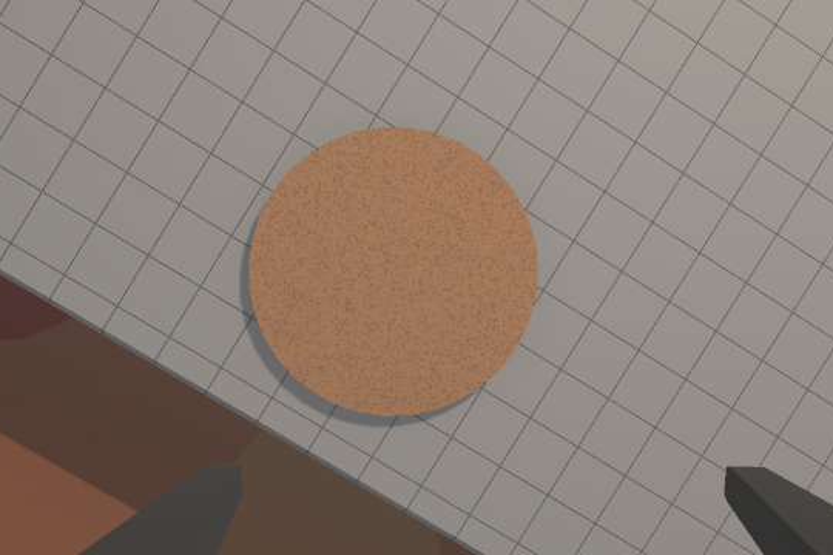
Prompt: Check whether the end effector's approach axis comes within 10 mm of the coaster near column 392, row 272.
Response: no

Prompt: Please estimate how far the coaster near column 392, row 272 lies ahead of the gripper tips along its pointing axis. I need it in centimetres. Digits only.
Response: 9.8

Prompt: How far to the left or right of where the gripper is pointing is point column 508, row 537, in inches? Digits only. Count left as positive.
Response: -0.7

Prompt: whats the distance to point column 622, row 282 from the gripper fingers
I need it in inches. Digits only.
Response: 4.7

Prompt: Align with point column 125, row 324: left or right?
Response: left

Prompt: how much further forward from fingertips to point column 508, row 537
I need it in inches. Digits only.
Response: 3.6

